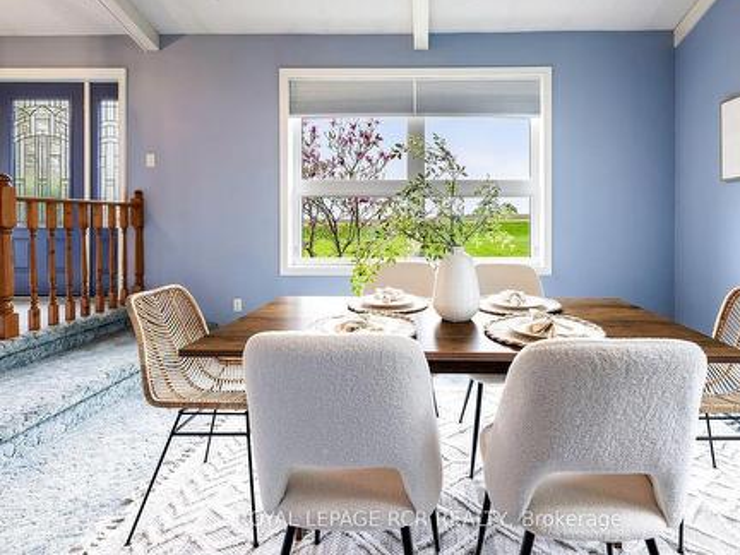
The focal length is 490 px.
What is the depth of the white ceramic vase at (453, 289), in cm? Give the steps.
Edges: (457, 246), (457, 323)
Real size ≈ 25.5 cm
Size in the image = 323 - 246 = 77 px
Distance from the camera = focal length × real size / size in the image = 490 × 25.5 / 77 = 162.3 cm
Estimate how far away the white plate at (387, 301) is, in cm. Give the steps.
Edges: (360, 303), (413, 300)
Real size ≈ 19.5 cm
Size in the image = √((413 - 360)² + (303 - 300)²) = 53 px
Distance from the camera = focal length × real size / size in the image = 490 × 19.5 / 53 = 180.3 cm
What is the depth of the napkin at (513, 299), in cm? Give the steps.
Edges: (501, 300), (526, 300)
Real size ≈ 9.4 cm
Size in the image = 526 - 501 = 25 px
Distance from the camera = focal length × real size / size in the image = 490 × 9.4 / 25 = 184.2 cm
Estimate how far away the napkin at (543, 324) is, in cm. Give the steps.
Edges: (542, 311), (542, 338)
Real size ≈ 7.5 cm
Size in the image = 338 - 311 = 27 px
Distance from the camera = focal length × real size / size in the image = 490 × 7.5 / 27 = 136.1 cm
